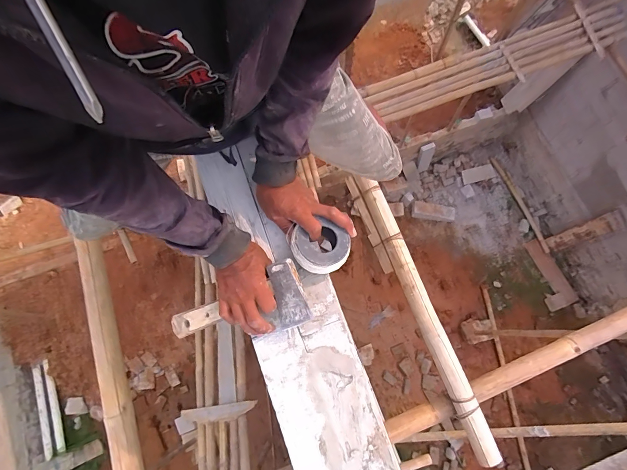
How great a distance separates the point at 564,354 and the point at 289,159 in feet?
3.707

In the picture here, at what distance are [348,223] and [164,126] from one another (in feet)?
0.970

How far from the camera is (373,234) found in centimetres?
117.0

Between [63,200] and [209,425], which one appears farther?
[209,425]

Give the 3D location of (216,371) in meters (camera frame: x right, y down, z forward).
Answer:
(-0.670, 0.947, 2.352)

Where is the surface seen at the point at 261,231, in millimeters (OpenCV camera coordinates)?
(-85, -6, 568)

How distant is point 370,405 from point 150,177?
447mm

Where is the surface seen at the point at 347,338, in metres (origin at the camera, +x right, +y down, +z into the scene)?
(0.054, 0.166, 0.542)

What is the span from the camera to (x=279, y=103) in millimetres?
461

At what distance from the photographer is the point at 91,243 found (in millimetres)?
1106

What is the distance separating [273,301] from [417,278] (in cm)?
69.4

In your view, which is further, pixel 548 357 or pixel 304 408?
pixel 548 357

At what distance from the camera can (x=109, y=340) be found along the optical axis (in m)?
1.045

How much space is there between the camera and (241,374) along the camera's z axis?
234.0cm

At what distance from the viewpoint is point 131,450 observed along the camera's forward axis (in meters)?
0.950

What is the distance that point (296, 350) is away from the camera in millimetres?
528

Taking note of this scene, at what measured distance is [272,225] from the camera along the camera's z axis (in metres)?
0.568

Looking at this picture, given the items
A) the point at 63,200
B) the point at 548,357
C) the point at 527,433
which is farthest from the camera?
the point at 527,433

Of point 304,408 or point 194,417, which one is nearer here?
point 304,408

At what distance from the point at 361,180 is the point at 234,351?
1727 mm

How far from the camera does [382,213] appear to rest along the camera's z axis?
1.117 m

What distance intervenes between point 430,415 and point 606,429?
0.857 meters

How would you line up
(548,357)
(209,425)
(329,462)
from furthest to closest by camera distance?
(209,425)
(548,357)
(329,462)
